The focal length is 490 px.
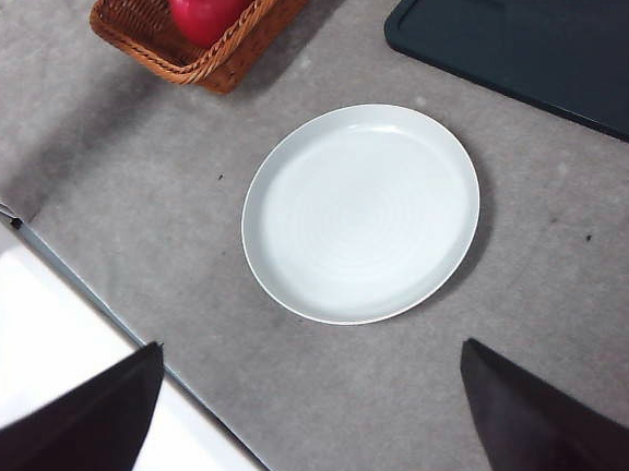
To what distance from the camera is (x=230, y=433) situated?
1.201ft

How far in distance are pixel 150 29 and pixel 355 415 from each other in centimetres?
45.7

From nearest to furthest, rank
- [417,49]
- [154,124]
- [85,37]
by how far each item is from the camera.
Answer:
[417,49], [154,124], [85,37]

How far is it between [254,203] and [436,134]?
156 mm

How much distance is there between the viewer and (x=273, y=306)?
0.386 meters

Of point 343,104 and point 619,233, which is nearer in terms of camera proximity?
point 619,233

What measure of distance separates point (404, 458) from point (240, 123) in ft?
1.055

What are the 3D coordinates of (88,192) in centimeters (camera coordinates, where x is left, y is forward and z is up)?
(22.8, 50.0, 4.4)

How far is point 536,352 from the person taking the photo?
0.316 meters

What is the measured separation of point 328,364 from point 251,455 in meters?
0.085

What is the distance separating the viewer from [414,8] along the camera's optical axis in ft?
1.482

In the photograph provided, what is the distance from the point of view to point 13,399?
429 millimetres

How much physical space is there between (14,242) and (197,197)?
8.19 inches

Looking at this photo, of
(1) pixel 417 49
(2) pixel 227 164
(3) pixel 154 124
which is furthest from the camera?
(3) pixel 154 124

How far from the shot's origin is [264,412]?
35.6cm

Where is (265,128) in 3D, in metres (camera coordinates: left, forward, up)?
(0.045, 0.459, 0.100)

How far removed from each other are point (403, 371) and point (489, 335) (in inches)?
2.45

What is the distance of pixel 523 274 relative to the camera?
337 millimetres

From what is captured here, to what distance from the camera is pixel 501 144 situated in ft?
1.240

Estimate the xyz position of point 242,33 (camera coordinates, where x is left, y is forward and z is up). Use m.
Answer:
(0.062, 0.429, 0.176)

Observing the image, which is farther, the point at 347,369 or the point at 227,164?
the point at 227,164

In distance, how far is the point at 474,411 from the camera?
11.4 centimetres

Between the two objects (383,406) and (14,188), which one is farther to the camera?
(14,188)
